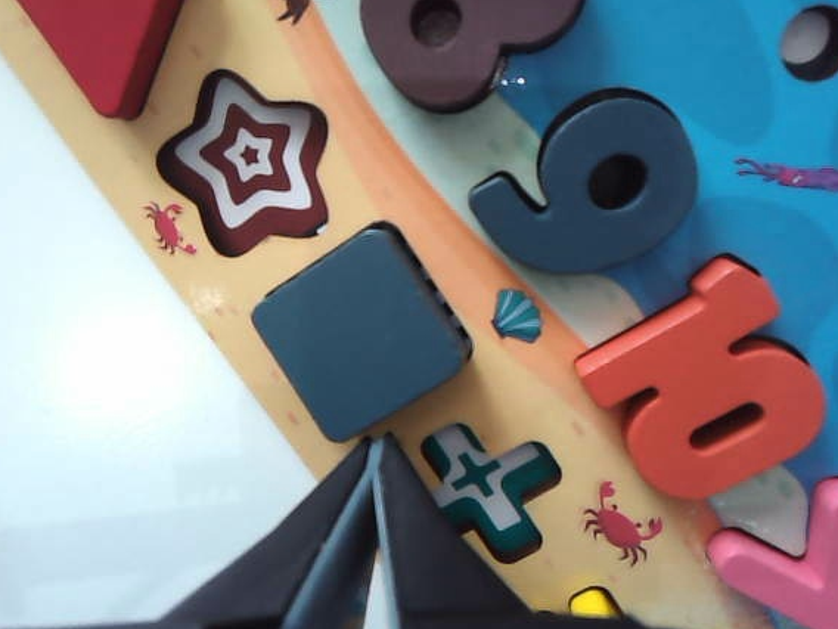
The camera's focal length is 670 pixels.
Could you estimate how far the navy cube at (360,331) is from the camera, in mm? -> 130mm
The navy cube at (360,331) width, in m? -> 0.034m
